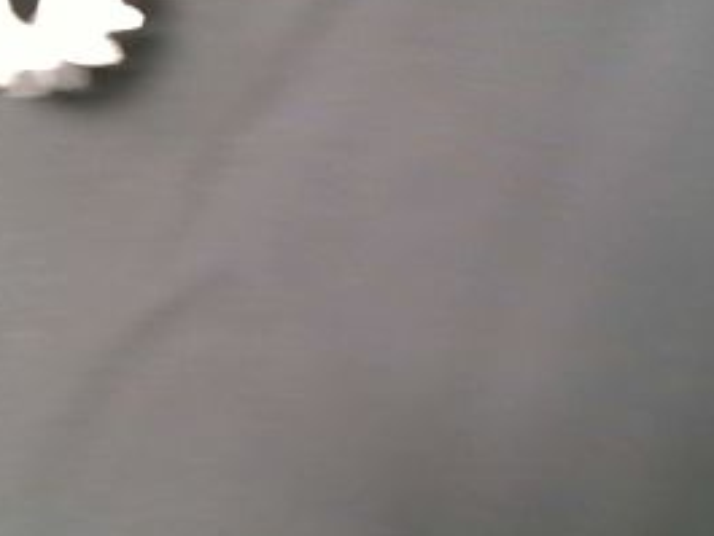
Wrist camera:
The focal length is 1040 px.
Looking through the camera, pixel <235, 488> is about 0.236 m away.
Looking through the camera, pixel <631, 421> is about 0.228 m away.
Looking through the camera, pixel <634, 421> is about 0.228 m away.
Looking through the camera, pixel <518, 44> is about 0.222 m away.
